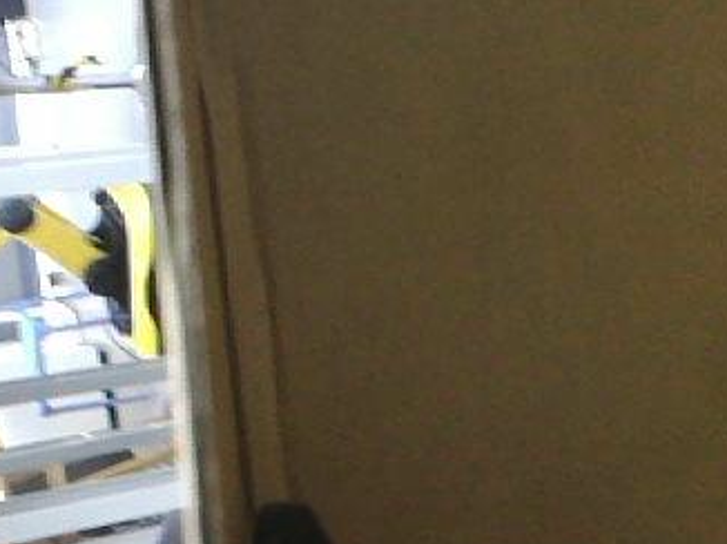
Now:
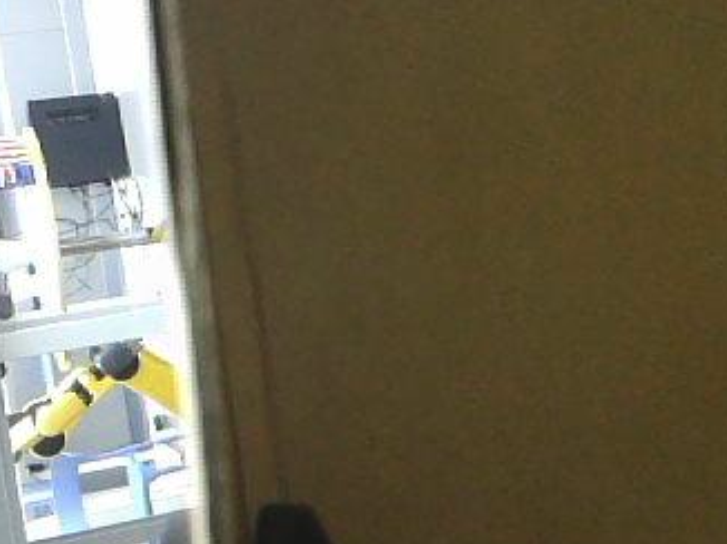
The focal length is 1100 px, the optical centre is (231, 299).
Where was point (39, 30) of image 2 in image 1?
out of view
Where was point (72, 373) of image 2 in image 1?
out of view
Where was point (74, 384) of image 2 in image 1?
out of view
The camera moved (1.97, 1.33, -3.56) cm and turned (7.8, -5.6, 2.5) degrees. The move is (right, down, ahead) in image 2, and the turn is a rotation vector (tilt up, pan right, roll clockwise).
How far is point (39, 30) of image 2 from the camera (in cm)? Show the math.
Same point in image 1: out of view, so can't triangulate
Depth ~ 460.6 cm
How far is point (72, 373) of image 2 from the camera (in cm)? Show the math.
Same point in image 1: out of view, so can't triangulate
Depth ~ 298.7 cm
